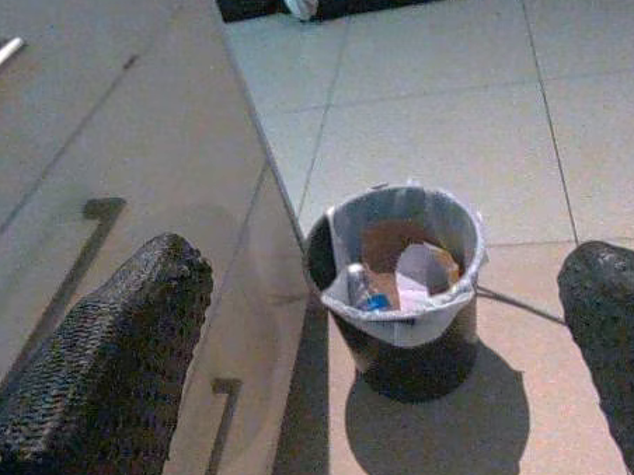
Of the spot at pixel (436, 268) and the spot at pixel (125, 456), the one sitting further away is the spot at pixel (436, 268).
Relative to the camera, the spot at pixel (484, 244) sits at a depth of 28.6 inches.
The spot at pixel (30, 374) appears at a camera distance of 2.6 inches.
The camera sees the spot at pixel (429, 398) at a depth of 33.7 inches.
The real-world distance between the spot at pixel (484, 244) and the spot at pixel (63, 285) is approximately 20.1 inches.
